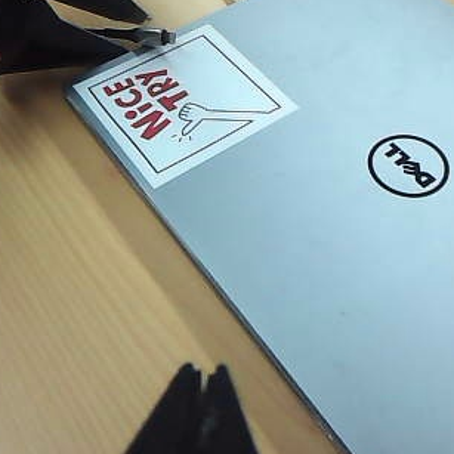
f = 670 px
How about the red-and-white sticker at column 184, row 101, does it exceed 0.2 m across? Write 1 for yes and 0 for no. 0
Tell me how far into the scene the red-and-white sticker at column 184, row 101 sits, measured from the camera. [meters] 0.365
